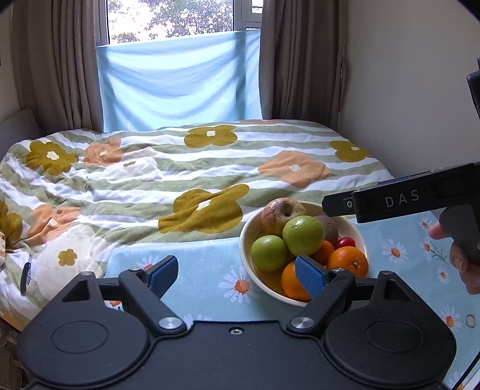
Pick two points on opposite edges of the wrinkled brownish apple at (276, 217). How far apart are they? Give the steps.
Real size ≈ 6.9 cm
Endpoints: (261, 230), (296, 201)
Apparent size = √((296 - 261)² + (230 - 201)²) = 45 px
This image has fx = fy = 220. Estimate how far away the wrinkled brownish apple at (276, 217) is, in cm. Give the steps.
Distance = focal length · real size / apparent size = 220 · 6.9 / 45 = 33.7 cm
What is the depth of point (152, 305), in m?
0.07
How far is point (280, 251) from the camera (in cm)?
28.7
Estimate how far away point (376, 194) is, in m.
0.12
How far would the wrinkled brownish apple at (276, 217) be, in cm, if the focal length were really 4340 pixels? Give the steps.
Distance = focal length · real size / apparent size = 4340 · 6.9 / 45 = 665.5 cm
